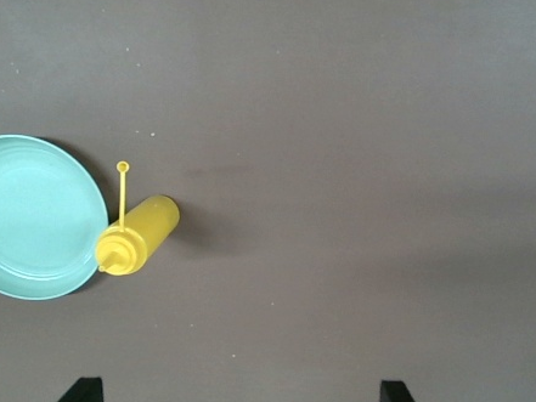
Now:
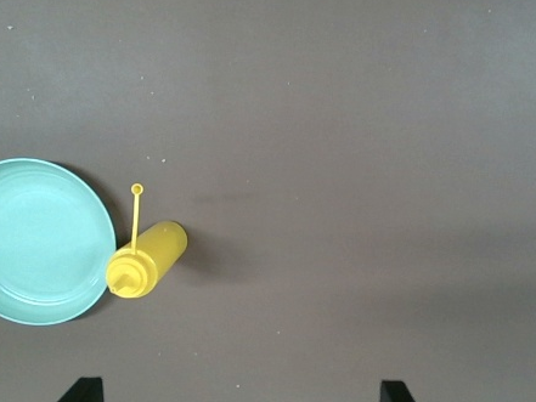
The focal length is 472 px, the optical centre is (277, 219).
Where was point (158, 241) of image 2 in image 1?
[148, 217]
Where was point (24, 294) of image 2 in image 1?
[20, 269]
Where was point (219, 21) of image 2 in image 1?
out of view
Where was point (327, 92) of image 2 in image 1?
[318, 61]
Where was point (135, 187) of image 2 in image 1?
[121, 165]
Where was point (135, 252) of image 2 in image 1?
[123, 229]
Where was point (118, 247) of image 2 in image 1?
[109, 222]
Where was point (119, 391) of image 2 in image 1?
[118, 362]
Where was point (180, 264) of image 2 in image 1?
[173, 238]
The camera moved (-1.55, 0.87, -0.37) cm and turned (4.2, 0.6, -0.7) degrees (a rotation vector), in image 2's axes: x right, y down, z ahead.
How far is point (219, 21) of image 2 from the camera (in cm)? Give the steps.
Same point in image 1: out of view, so can't triangulate
Depth by eye ≈ 51.7 cm
